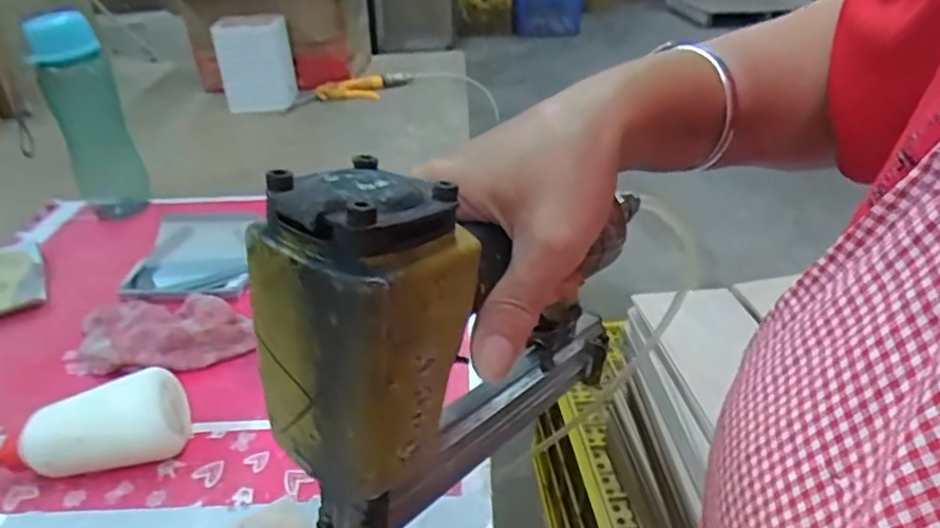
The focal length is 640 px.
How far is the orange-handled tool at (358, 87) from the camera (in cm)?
122.8
